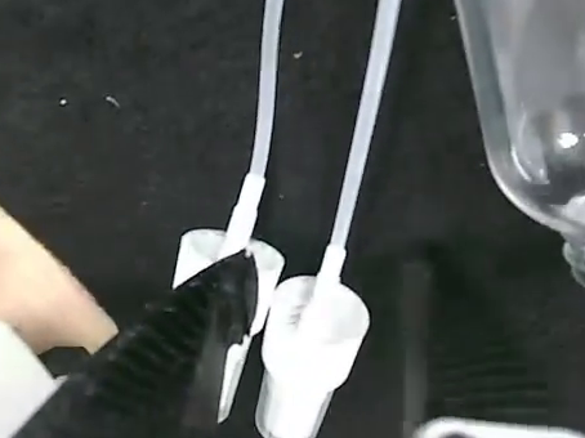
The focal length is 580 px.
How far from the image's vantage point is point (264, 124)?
126 mm

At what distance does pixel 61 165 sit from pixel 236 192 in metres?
0.039

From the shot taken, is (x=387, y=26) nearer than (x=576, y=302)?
Yes

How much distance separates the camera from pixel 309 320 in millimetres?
139

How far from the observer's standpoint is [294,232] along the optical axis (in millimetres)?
140

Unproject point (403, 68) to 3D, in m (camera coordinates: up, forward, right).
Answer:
(0.032, 0.122, 0.024)

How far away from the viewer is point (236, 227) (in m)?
0.135

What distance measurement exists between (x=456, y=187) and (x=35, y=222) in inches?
3.84

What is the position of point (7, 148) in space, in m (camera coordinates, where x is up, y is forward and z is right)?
(0.015, 0.126, -0.061)

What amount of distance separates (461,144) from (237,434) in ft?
0.363

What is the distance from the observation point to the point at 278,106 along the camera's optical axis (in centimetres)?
12.4

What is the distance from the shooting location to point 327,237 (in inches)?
5.55

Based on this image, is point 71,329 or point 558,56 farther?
point 71,329

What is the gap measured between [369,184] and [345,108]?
0.020 m

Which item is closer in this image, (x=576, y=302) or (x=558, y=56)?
(x=558, y=56)

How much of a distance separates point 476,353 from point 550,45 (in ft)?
0.193

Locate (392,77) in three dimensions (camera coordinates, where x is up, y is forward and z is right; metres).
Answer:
(0.030, 0.123, 0.021)

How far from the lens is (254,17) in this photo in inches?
4.51

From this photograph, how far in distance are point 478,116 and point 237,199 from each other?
5.7 cm

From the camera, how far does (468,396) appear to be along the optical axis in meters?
0.088

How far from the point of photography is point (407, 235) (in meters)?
0.142
